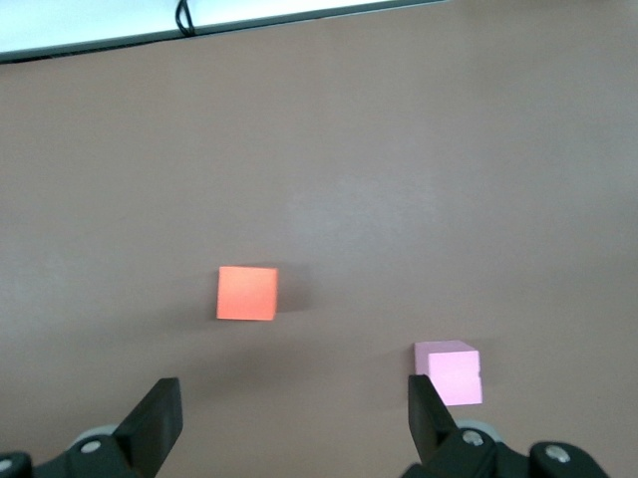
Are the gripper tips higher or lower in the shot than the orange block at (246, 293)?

Lower.

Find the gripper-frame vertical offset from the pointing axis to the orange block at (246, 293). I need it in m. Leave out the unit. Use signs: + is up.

-0.032

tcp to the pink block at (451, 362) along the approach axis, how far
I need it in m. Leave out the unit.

0.270

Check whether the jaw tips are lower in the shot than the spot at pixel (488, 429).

No.

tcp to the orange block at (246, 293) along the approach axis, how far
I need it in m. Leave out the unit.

0.274

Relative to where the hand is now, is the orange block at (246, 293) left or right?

left

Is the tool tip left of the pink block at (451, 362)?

Yes.

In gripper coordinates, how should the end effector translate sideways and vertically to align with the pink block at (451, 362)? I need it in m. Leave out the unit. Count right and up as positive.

0.164, -0.115

